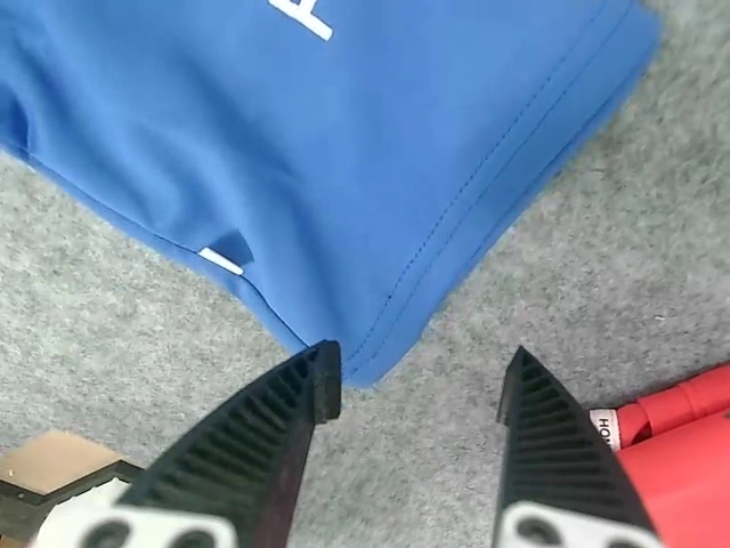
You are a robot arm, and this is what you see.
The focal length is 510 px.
Compute the norm of the vector from the point at (184,256) to the point at (447,295). Give it in inches. Don't use digits. four inches
Answer this for the image: the point at (507,106) closer to the camera than the point at (184,256)? (yes/no) yes
does the point at (447,295) sit further than 10 inches away from the lens
(yes/no) no
The point at (408,493): less than 4 inches from camera? (yes/no) no
Is the point at (288,483) more in the foreground than the point at (585,323)? (yes/no) yes
how far away is the point at (311,397) from the camera in this shot
Give it in inches. Don't use digits. five inches
How far would I have to move to get from the point at (585,323) to the point at (288,483) in a straight line, in inches? Don't use digits. six inches
